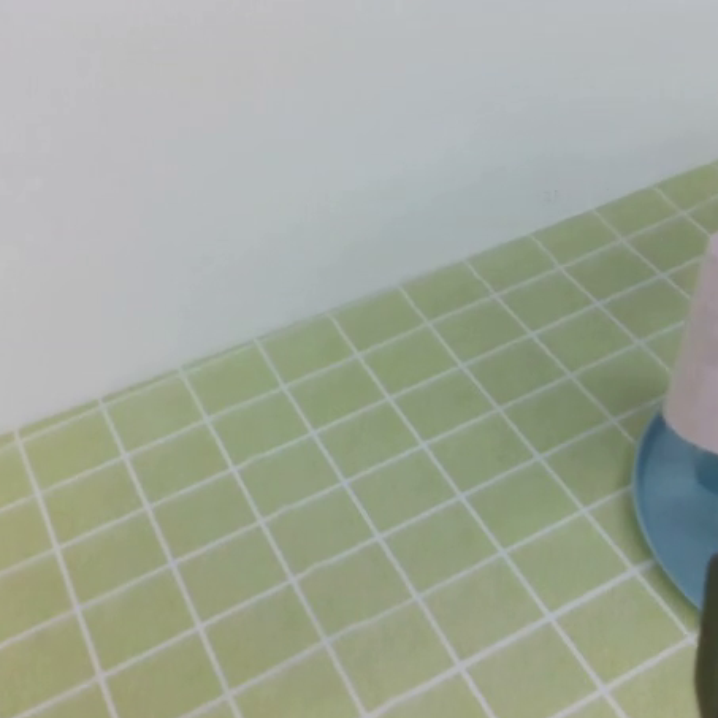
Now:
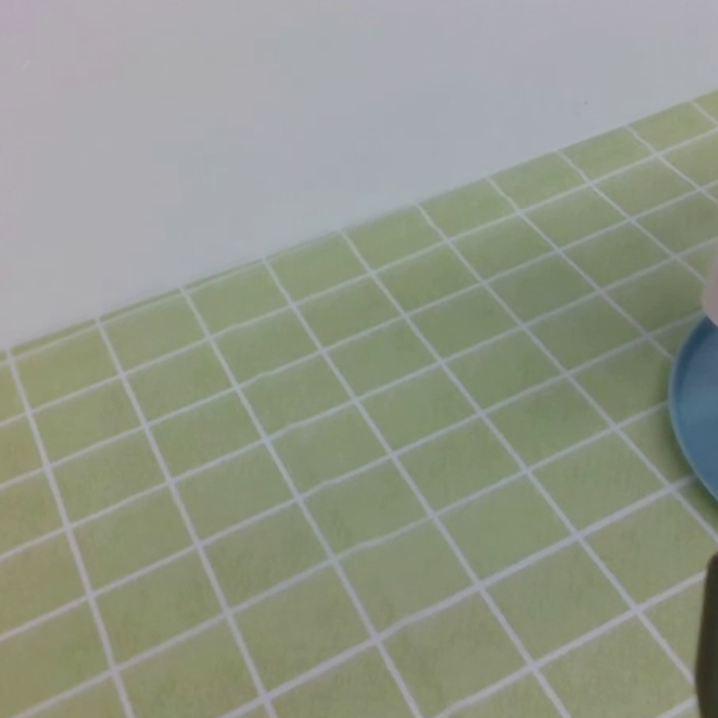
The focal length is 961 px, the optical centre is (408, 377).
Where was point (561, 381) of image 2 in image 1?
[534, 464]
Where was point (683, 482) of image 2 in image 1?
[645, 565]
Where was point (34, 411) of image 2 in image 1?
[42, 492]
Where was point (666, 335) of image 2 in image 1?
[630, 420]
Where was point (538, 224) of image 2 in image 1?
[512, 307]
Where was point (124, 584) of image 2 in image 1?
[131, 664]
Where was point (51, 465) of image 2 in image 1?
[60, 546]
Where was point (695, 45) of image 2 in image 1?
[657, 136]
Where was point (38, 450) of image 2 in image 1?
[47, 532]
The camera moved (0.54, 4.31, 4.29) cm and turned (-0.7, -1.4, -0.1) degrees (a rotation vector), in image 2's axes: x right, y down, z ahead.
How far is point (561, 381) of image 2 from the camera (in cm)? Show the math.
Same point in image 1: (534, 464)
Lens distortion: small
With the camera's turn undone = (534, 464) rotated by (0.7, 1.4, 0.1) degrees = (558, 453)
Shift in y = 453 - 381 = 72 px
Pixels from centre = 453 - 377 = 76 px
Depth = (focal length * move down - pixels from centre * move ahead) / shift = (961 * 4.31 - 76 * 4.29) / 72 = (4141.91 - 326.04) / 72 = 3815.87 / 72 = 53.0 cm
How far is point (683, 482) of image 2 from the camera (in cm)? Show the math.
Same point in image 1: (645, 565)
Lens distortion: small
With the camera's turn undone = (645, 565) rotated by (0.7, 1.4, 0.1) degrees = (669, 554)
Shift in y = 554 - 482 = 72 px
Pixels from centre = 554 - 377 = 177 px
Depth = (focal length * move down - pixels from centre * move ahead) / shift = (961 * 4.31 - 177 * 4.29) / 72 = (4141.91 - 759.33) / 72 = 3382.58 / 72 = 47.0 cm
